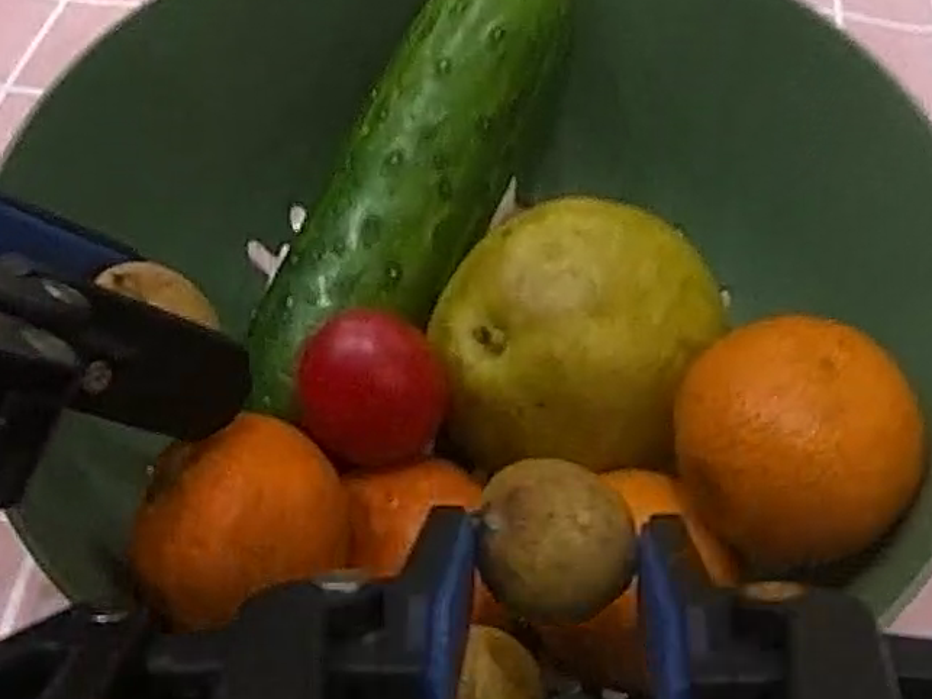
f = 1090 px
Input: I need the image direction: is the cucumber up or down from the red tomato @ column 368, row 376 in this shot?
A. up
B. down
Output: A. up
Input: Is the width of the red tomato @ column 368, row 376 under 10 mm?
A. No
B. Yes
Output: A. No
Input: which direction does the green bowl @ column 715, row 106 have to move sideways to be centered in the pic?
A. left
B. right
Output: A. left
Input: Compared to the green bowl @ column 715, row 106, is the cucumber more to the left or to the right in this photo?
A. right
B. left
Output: B. left
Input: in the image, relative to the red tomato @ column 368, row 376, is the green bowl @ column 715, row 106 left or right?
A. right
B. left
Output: A. right
